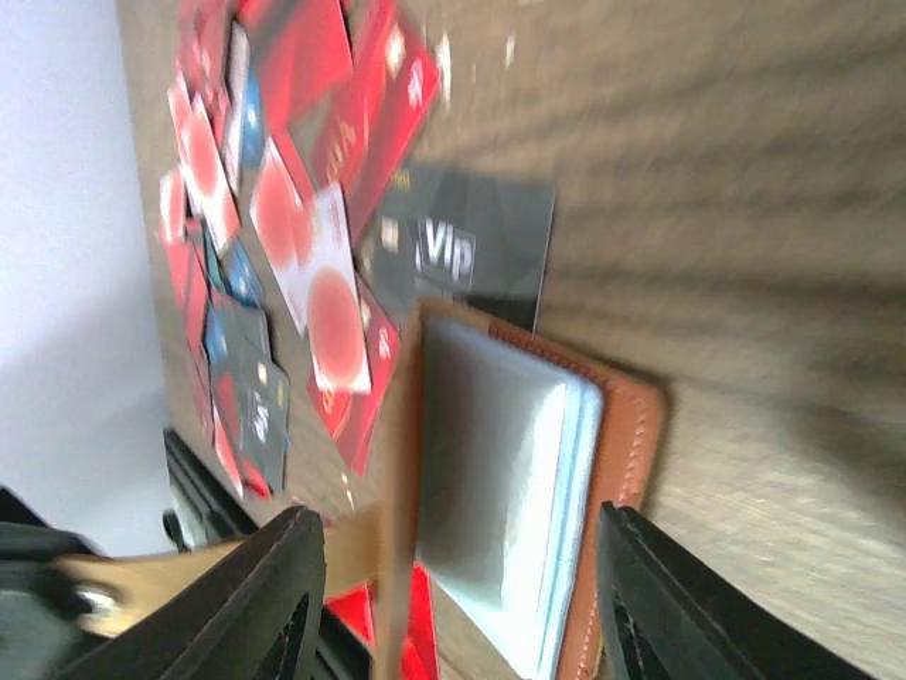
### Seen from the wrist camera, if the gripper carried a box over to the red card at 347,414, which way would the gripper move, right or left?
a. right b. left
b.

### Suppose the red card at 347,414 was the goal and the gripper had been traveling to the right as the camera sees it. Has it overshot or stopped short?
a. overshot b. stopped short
a.

